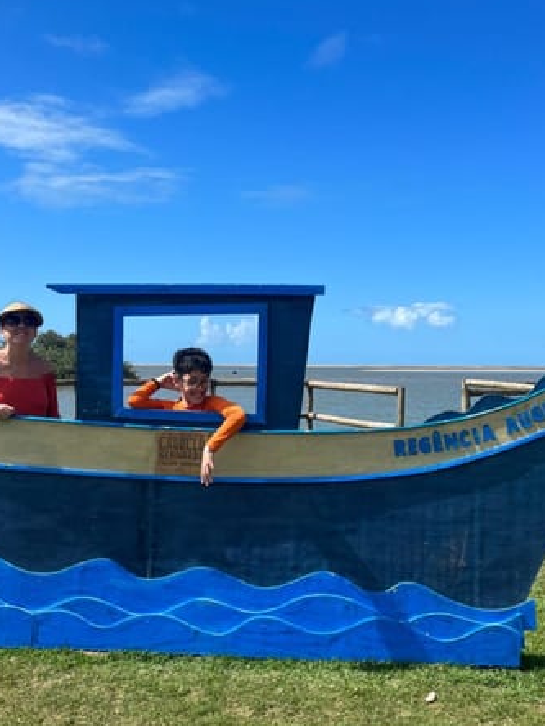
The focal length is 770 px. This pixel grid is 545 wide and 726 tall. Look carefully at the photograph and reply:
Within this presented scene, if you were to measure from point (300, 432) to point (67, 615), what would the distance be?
5.27ft

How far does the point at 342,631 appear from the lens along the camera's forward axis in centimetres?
407

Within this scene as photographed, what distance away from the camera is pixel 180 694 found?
145 inches

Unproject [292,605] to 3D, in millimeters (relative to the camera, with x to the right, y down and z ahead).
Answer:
(103, 1284, 4108)

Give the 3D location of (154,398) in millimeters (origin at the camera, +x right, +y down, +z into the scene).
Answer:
(-679, 204, 4453)

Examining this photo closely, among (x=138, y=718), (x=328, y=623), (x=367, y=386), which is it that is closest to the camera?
(x=138, y=718)

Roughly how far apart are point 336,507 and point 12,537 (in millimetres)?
1777

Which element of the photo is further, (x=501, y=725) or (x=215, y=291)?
(x=215, y=291)

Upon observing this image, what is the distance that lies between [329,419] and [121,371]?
650 centimetres

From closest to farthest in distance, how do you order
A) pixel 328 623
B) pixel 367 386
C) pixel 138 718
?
pixel 138 718, pixel 328 623, pixel 367 386

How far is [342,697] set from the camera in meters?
3.67

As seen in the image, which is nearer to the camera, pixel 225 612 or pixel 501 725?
pixel 501 725

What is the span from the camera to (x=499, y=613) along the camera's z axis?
405 cm

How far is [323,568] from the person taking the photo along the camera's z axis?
13.4ft

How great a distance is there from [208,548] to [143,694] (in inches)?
31.0

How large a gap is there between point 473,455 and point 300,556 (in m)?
1.05

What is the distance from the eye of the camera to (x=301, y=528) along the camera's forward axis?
4.09 meters

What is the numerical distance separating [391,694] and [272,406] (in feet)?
5.10

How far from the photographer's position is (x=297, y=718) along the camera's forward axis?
3467 millimetres

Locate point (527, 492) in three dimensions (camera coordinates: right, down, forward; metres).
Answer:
(1.30, 0.66, 3.97)

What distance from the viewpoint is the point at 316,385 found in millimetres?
10638

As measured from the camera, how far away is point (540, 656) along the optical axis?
4292 millimetres
